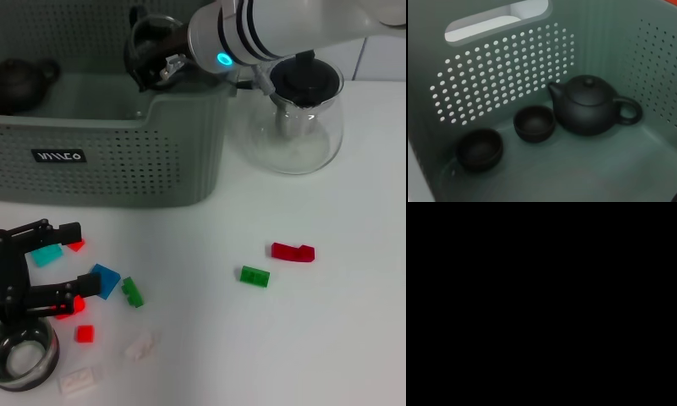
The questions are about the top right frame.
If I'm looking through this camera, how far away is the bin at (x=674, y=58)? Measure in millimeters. 356
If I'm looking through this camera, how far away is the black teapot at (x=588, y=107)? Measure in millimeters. 400
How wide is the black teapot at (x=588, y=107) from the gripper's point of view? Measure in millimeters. 86
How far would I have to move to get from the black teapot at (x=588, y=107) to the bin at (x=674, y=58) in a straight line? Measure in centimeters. 11.3
